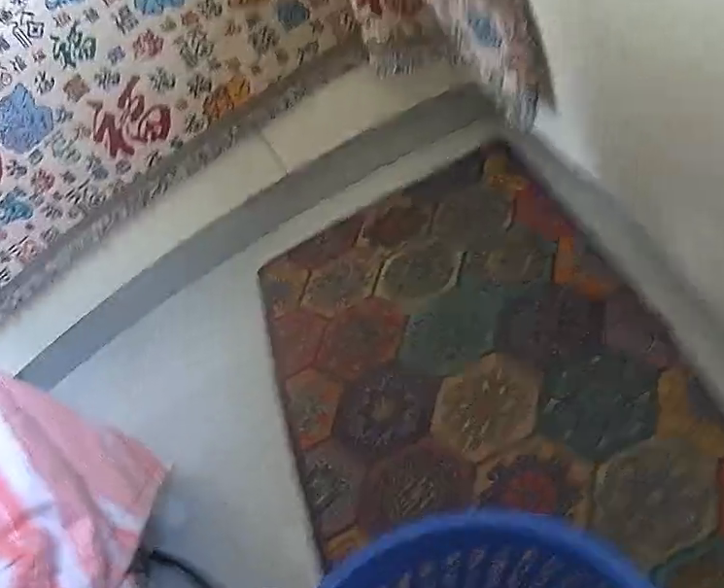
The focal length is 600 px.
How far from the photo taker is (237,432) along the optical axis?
78.7 cm

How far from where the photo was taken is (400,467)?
637mm

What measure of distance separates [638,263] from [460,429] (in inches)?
11.64

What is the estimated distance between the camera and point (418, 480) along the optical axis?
2.023ft

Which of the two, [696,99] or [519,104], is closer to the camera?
[696,99]

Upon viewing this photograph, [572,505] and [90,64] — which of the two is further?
[90,64]

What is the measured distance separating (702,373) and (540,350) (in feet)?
0.603

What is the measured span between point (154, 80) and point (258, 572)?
67.3 cm

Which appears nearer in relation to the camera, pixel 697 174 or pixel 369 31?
pixel 697 174

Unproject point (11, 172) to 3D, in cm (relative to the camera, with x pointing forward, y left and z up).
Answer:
(79.7, 53.2, 21.4)

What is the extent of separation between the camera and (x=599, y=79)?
486 millimetres

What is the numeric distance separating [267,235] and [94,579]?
71.5cm

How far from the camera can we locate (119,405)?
950 mm

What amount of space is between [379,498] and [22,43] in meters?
0.769

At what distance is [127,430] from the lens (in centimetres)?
90.0

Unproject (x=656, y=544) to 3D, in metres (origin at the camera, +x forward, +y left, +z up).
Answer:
(0.460, -0.265, -0.218)

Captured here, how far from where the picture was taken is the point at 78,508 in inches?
16.75

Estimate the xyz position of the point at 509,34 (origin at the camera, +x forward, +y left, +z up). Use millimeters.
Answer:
(568, -139, 274)

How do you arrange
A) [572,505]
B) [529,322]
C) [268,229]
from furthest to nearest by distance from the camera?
[268,229] > [529,322] > [572,505]

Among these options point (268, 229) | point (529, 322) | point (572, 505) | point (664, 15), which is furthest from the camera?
point (268, 229)

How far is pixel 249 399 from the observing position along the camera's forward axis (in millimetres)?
814

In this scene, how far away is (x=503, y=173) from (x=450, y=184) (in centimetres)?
8.4

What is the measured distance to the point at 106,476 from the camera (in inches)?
22.27
